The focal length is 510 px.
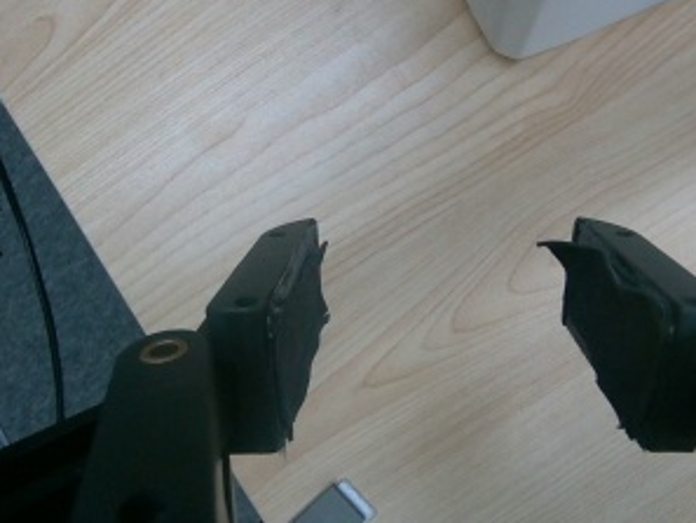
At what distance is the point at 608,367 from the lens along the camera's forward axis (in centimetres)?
8.7

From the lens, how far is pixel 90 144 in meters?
0.251

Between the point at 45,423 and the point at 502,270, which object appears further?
the point at 45,423

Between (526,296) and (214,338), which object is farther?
(526,296)

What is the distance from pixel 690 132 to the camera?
20.7 cm

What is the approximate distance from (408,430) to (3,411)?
1.001 meters

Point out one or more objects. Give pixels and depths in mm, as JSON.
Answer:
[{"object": "bin", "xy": [565, 12], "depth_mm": 182}]

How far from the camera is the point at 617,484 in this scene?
20.6cm

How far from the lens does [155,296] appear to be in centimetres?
24.3

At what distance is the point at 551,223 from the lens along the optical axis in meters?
0.215

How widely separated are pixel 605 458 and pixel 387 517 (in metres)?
0.099

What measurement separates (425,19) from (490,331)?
5.64 inches

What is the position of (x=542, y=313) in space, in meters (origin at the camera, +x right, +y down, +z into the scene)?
(0.085, 0.023, 0.214)

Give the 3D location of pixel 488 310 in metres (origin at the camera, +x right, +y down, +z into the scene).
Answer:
(0.062, 0.022, 0.218)

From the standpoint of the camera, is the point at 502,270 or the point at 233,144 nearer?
the point at 502,270

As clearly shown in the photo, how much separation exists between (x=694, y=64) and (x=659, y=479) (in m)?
0.183

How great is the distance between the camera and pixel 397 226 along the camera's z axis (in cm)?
22.6

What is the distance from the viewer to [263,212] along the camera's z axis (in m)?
0.236
